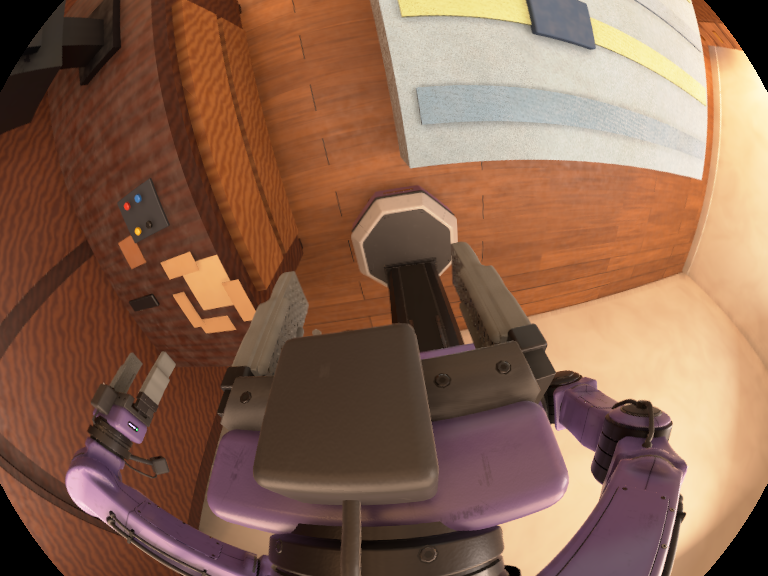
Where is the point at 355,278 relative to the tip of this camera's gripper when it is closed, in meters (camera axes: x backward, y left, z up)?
(-1.375, 0.163, 0.049)

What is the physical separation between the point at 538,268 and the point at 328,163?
4.766 feet

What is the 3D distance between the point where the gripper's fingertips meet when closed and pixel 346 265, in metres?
1.34

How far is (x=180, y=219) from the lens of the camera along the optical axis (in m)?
0.49

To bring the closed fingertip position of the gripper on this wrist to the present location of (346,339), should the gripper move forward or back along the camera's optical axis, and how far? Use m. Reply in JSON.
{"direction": "back", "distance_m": 0.103}

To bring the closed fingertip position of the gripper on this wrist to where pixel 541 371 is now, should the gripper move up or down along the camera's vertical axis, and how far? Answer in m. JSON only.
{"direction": "down", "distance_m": 0.035}

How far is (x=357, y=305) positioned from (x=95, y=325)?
4.748 ft

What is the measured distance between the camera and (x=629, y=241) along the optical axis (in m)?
1.41

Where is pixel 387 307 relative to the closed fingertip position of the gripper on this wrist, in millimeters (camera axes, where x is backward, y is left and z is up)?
(-1517, -28, -134)

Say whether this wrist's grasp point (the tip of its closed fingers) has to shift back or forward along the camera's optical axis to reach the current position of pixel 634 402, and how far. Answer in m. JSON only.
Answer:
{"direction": "forward", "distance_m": 0.021}

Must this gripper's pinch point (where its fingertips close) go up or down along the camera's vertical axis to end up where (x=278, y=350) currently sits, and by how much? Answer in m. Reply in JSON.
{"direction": "down", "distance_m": 0.037}

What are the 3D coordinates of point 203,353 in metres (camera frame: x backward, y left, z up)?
(-0.786, 0.674, -0.245)

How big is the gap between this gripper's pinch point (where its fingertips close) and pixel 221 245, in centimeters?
60.7

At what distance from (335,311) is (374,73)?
1.40m

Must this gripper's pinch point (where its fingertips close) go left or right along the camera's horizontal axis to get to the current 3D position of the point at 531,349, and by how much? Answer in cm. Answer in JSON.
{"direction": "right", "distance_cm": 5.6}

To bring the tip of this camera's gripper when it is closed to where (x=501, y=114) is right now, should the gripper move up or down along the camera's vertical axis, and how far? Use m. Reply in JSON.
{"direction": "up", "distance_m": 0.495}

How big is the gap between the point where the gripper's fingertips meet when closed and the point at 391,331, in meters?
0.10

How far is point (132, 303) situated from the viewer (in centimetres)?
62.1

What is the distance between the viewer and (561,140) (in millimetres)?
620

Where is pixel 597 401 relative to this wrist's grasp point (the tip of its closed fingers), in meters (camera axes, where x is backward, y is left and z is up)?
(-0.114, -0.328, -0.179)
